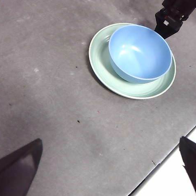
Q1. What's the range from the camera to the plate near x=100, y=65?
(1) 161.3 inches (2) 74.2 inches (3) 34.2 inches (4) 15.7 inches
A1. (4) 15.7 inches

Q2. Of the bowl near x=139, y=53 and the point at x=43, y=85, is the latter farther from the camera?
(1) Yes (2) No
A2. (2) No

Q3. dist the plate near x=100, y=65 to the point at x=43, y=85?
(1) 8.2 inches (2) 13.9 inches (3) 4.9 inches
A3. (3) 4.9 inches

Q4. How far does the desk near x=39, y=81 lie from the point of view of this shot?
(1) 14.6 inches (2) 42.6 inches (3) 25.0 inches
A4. (1) 14.6 inches

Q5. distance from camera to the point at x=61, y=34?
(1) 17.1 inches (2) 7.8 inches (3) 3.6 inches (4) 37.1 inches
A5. (1) 17.1 inches

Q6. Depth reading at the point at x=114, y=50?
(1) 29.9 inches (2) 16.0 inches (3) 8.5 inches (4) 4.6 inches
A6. (2) 16.0 inches

